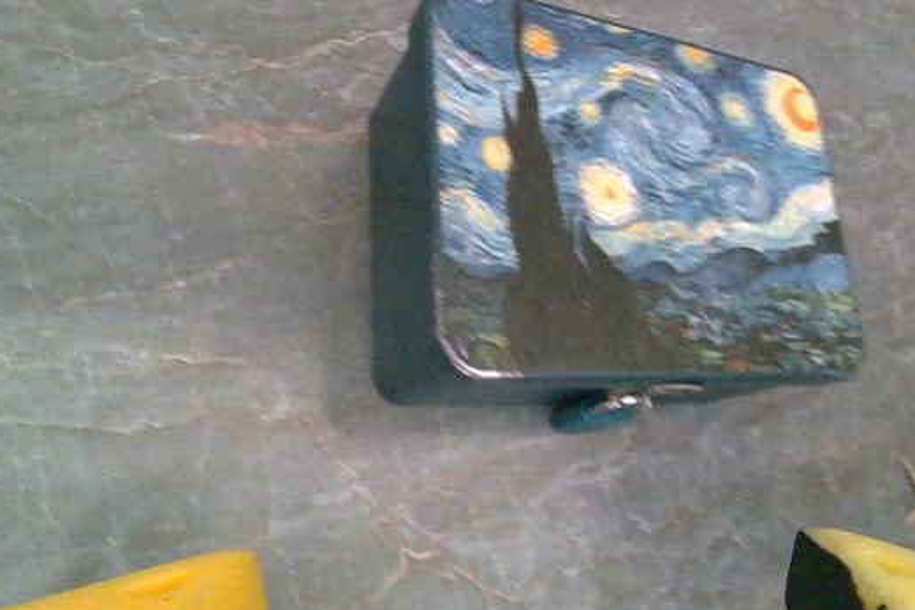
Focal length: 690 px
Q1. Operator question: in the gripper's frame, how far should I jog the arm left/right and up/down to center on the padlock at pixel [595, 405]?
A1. It's 2.6 cm to the right and 7.0 cm down in the gripper's frame.

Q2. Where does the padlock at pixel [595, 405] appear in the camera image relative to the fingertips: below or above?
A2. In the camera image, the padlock at pixel [595, 405] is above the fingertips.

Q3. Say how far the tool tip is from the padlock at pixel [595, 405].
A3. That's about 16.3 cm.

